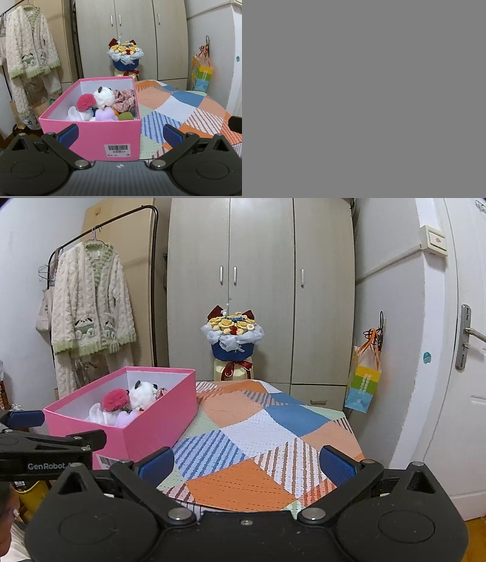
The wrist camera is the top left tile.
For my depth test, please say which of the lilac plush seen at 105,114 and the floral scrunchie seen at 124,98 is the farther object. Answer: The floral scrunchie.
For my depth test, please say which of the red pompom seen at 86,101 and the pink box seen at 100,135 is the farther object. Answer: The red pompom.
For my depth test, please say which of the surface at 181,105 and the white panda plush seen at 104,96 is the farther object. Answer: The surface at 181,105.
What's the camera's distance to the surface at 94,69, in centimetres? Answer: 117.1 cm.
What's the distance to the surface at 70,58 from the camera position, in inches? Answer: 49.3 in.
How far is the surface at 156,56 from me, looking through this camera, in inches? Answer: 45.2 in.
